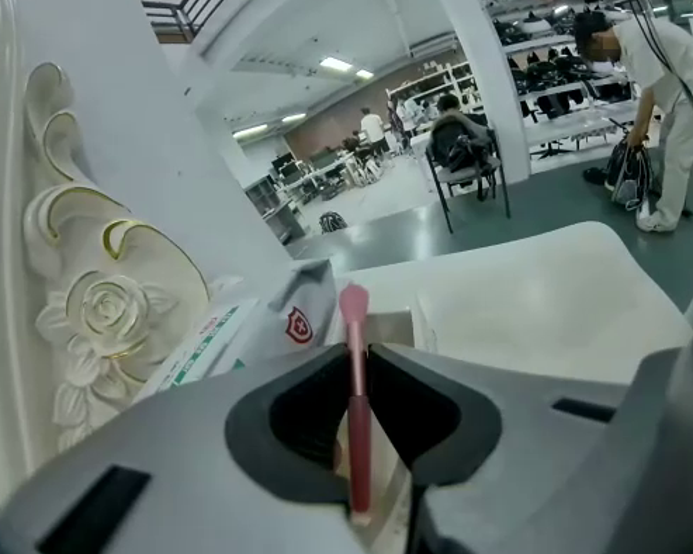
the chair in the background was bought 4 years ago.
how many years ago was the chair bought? 4 years ago
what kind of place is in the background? it looks like a big indoor workspace with desks, shelves and a few people around.
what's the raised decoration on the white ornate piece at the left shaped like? a rose with leaves and scrolls
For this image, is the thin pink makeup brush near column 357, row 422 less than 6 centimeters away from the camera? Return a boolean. false
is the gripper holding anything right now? yes, it has a thin pink brush between its jaws.
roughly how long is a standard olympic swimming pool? an olympic pool is 50 metres long.
